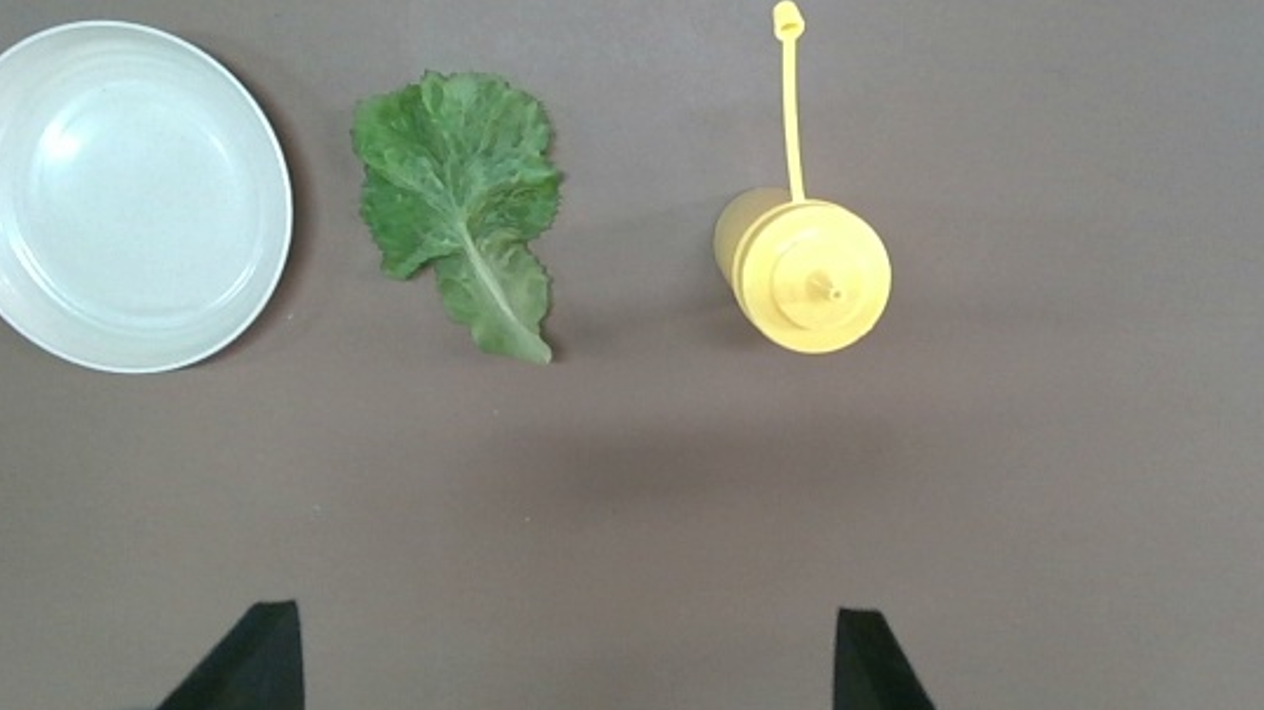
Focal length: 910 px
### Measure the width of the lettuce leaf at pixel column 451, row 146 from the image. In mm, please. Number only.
110

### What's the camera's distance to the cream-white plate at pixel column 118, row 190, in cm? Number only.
52.9

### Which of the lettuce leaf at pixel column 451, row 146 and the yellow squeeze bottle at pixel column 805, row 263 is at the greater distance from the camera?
lettuce leaf

